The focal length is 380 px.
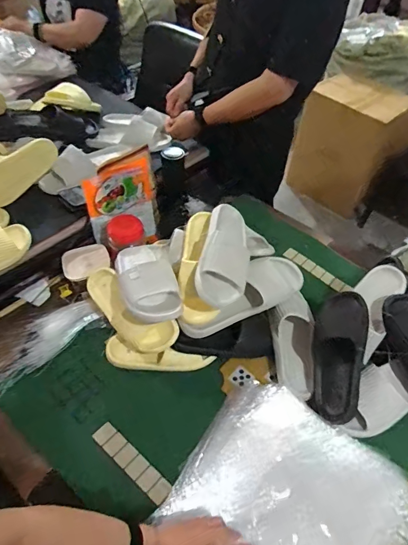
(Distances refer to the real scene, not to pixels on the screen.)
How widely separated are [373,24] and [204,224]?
5.757 ft

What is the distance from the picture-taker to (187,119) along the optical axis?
110.0cm

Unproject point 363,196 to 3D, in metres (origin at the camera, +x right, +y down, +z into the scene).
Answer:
(0.868, -0.411, 2.053)

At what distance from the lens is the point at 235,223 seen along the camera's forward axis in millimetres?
844

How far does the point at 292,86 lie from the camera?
0.942 m

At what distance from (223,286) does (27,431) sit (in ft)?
1.525

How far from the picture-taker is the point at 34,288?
94.5 centimetres

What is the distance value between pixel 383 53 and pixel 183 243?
1743mm

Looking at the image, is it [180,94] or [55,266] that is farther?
[180,94]

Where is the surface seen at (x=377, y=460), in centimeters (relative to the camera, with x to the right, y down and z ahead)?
(31.6, 34.4, 67.1)

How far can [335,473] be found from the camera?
65.1 centimetres

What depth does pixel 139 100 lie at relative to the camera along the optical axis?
1698 mm

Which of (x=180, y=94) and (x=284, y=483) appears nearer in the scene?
(x=284, y=483)

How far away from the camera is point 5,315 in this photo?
901mm

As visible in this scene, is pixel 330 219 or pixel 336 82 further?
pixel 330 219

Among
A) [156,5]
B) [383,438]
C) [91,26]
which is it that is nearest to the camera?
[383,438]

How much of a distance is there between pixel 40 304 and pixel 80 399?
284 millimetres

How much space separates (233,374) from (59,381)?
0.363 meters

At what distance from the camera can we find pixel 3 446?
71.4 cm

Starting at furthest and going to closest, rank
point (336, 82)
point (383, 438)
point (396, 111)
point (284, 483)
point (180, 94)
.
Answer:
point (336, 82)
point (396, 111)
point (180, 94)
point (383, 438)
point (284, 483)

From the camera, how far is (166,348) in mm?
780

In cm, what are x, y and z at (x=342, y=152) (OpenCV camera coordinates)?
(72.7, -62.4, 199.3)

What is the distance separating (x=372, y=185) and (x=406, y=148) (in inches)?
8.96
